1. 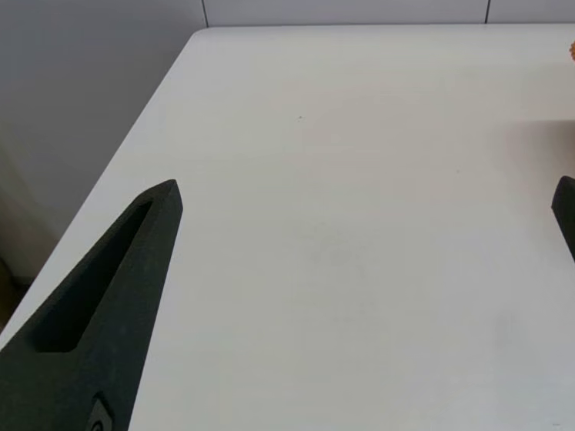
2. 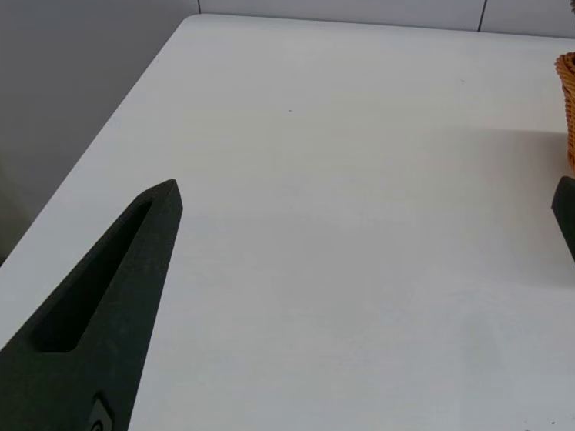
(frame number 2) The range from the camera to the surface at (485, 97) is 21.3 inches.
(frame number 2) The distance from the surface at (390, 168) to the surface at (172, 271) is 8.4 inches.
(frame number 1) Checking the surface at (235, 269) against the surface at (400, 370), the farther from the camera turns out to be the surface at (235, 269).
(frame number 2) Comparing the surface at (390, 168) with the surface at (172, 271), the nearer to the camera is the surface at (172, 271).
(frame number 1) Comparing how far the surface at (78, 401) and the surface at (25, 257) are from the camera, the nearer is the surface at (78, 401).
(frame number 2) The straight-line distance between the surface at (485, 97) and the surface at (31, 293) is 18.7 inches.
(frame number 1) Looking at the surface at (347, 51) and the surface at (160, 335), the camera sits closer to the surface at (160, 335).
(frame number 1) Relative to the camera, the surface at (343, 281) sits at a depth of 14.1 inches.
